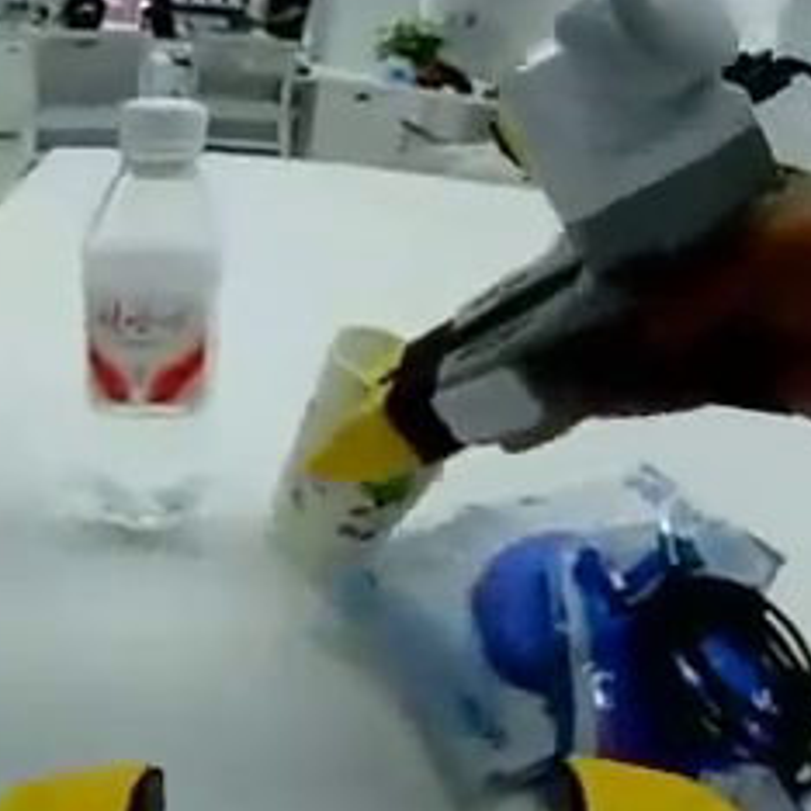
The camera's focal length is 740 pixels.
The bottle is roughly 0.049 m across.
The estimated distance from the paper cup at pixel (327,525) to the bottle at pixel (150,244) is 0.126 m.
